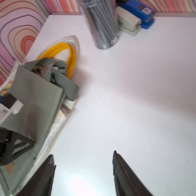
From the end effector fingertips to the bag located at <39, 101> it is 0.28 meters.
